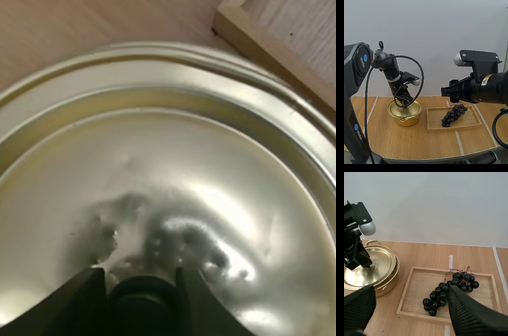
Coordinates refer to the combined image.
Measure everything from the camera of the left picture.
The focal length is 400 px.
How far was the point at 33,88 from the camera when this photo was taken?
5.43 inches

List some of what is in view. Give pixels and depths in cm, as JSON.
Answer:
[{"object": "lid", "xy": [259, 194], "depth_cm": 13.9}]

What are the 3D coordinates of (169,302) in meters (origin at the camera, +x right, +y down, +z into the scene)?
(0.000, 0.040, 0.116)

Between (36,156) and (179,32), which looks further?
(179,32)

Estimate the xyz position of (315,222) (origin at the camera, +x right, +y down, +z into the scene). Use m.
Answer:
(0.052, 0.019, 0.138)

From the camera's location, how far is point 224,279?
138mm

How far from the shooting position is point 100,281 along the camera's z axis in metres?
0.120

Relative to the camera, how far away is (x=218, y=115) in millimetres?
140

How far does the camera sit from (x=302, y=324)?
13.6 cm

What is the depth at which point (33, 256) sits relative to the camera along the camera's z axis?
0.467 ft

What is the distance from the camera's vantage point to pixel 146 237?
0.459ft

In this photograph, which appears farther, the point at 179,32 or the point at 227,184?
the point at 179,32

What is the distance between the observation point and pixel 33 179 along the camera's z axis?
143 mm

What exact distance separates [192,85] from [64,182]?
0.056 meters

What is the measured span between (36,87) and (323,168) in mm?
102

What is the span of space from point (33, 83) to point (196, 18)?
111 mm

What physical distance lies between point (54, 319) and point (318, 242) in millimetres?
93
